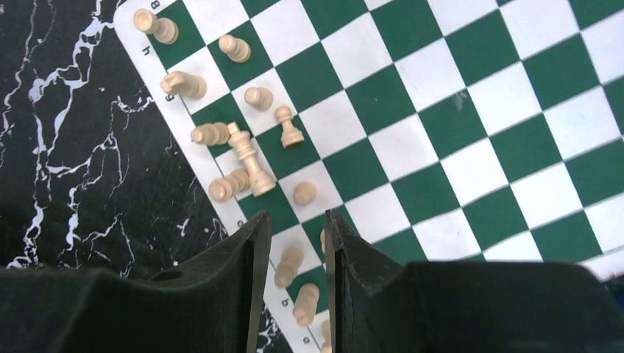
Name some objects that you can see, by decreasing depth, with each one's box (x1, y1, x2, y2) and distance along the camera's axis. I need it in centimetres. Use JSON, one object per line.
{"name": "beige chess piece", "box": [274, 246, 304, 288], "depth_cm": 23.7}
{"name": "beige chess piece", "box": [294, 181, 317, 206], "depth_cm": 23.2}
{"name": "beige chess piece", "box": [293, 283, 319, 327], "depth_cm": 23.0}
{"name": "beige chess piece", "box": [227, 123, 276, 196], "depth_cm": 22.7}
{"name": "beige chess piece", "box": [275, 105, 305, 148], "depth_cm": 22.0}
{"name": "beige chess piece", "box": [133, 9, 179, 45], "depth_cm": 21.9}
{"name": "green white chessboard", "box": [115, 0, 624, 352], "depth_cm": 21.7}
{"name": "beige chess piece", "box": [244, 87, 274, 111], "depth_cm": 20.7}
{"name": "beige chess piece", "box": [219, 35, 251, 63], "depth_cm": 20.7}
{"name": "beige chess piece", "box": [191, 122, 230, 146], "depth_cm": 20.6}
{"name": "beige chess piece", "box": [160, 71, 207, 99], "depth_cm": 20.5}
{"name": "beige chess piece", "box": [208, 168, 249, 202], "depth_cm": 19.8}

